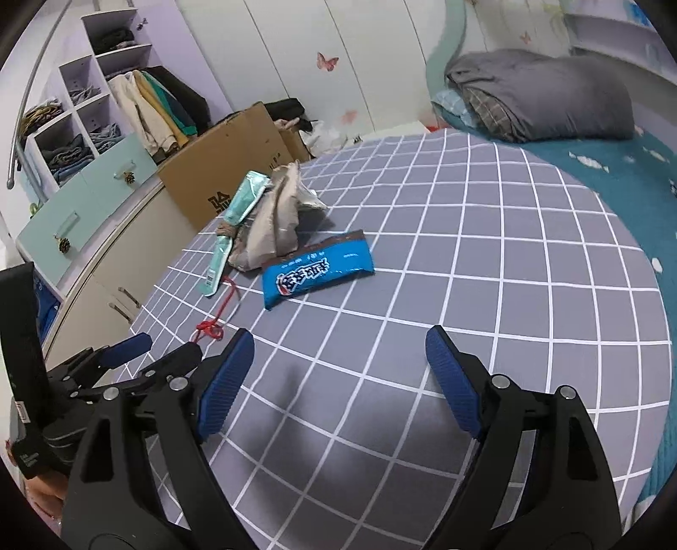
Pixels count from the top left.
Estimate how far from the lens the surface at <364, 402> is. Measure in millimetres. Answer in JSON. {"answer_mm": 123}
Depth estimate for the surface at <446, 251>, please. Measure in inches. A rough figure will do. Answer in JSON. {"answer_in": 7}
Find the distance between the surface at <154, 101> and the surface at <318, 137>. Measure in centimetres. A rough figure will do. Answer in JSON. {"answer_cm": 87}
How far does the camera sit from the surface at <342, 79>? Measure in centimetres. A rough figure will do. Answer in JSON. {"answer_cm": 118}
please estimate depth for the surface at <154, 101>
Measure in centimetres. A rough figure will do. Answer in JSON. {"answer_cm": 82}
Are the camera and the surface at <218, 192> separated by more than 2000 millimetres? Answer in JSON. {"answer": false}
